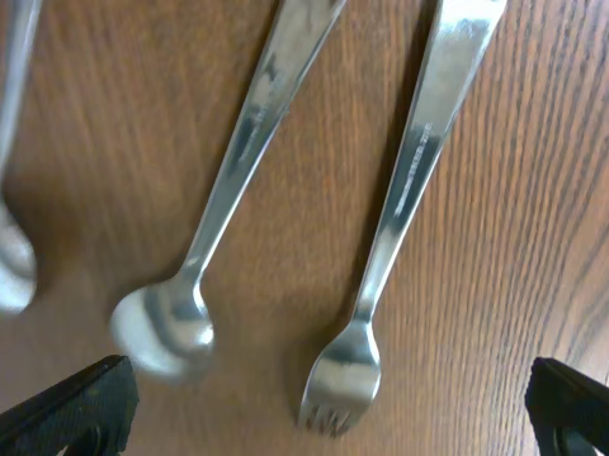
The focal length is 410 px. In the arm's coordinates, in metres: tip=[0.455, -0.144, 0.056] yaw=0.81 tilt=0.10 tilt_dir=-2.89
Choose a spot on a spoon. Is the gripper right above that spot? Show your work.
Spoon: at (161, 328)
Where the gripper would land: (341, 257)
Gap right in the picture ≈ -0.070 m
Gap up in the picture ≈ -0.031 m
Picture right, in the arm's axes = (cos(yaw), sin(yaw)) = (cos(0.81), sin(0.81)) = (0.689, 0.724)
Picture up, in the arm's axes = (-sin(yaw), cos(yaw)) = (-0.724, 0.689)
Move = gap right × picture right + gap up × picture up = -0.070 × (0.689, 0.724) + (-0.031) × (-0.724, 0.689) = (-0.026, -0.072) m
Goal = tip + move = (0.455, -0.144) + (-0.026, -0.072) = (0.429, -0.216) m
Distance to move = √((-0.026)² + (-0.072)²) = 0.077 m
Lined up (within 0.02 m)? 0.077 ≥ 0.02, so no
